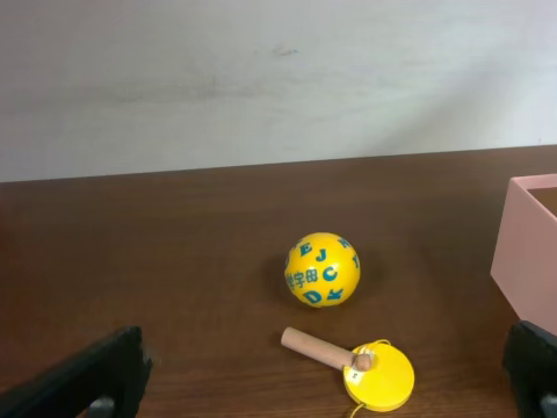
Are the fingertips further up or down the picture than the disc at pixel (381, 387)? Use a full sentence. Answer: The fingertips are further up in the picture.
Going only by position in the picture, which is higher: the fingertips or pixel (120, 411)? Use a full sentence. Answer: The fingertips are higher in the picture.
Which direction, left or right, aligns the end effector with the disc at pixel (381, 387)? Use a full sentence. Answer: Aligning the TCP with the disc at pixel (381, 387) requires a shift to the right.
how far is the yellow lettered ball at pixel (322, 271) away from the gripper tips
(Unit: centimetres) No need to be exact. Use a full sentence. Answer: The straight-line distance between the gripper tips and the yellow lettered ball at pixel (322, 271) is 22 cm.
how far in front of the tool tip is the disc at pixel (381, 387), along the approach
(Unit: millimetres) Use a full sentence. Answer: To be level with the disc at pixel (381, 387), the gripper must still advance 106 mm.
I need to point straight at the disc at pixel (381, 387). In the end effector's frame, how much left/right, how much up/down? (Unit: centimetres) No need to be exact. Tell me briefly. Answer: Go 4 cm right and 15 cm down.
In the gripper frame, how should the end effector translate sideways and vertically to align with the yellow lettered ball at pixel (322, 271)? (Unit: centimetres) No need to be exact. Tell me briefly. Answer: You'd move 1 cm left and 11 cm down.
